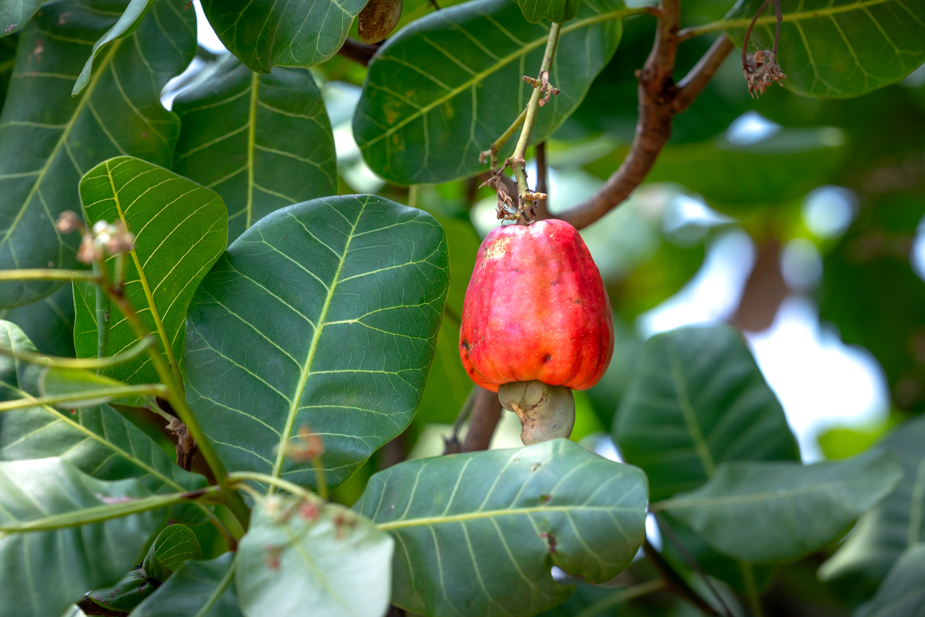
Q1. Find the distance between the green leaf at (315, 334) and the camera. (in centimeters) Leave out the unit.
A1. 46.6

Q2. How far does the red cashew apple at (535, 323) lie from the point of view of this shot in centimeters? Leave out the unit.
A2. 44.1

Q3. depth of the leaf midrib at (311, 354)
(in centimeters) Leave out the unit.
A3. 46.4

